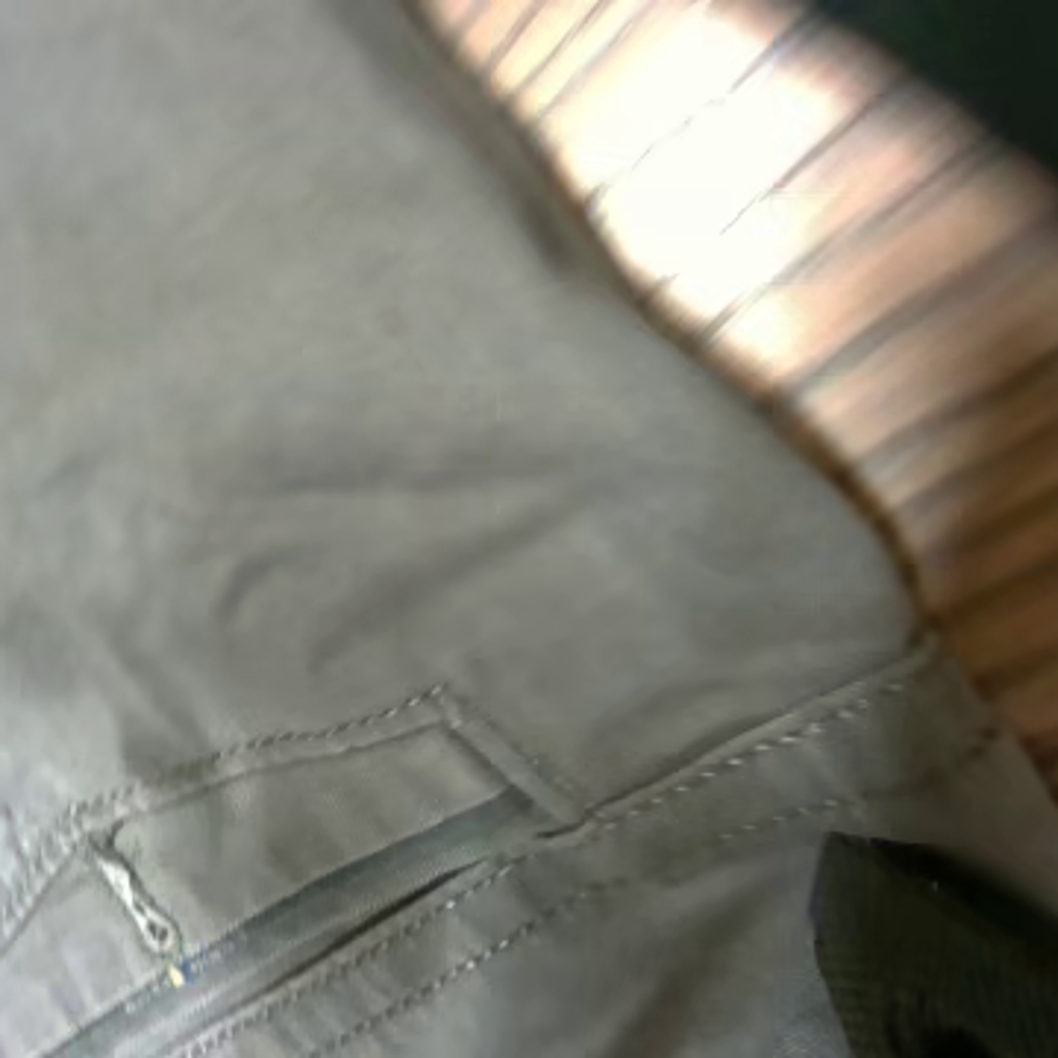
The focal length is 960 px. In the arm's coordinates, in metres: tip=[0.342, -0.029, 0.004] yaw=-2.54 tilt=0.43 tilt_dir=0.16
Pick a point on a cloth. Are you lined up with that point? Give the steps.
Cloth: pixel (113, 489)
Going straight down, the gripper lands at: (447, 788)
Gap right in the picture ≈ -0.048 m
Gap up in the picture ≈ 0.031 m
Picture right, in the arm's axes = (cos(yaw), sin(yaw)) = (cos(-2.54), sin(-2.54)) = (-0.824, -0.566)
Picture up, in the arm's axes = (-sin(yaw), cos(yaw)) = (0.566, -0.824)
Move = gap right × picture right + gap up × picture up = -0.048 × (-0.824, -0.566) + 0.031 × (0.566, -0.824) = (0.057, 0.002) m
Goal = tip + move = (0.342, -0.029) + (0.057, 0.002) = (0.399, -0.027) m
Length of the move = √(0.057² + 0.002²) = 0.057 m
Lined up (within 0.02 m)? 0.057 ≥ 0.02, so no
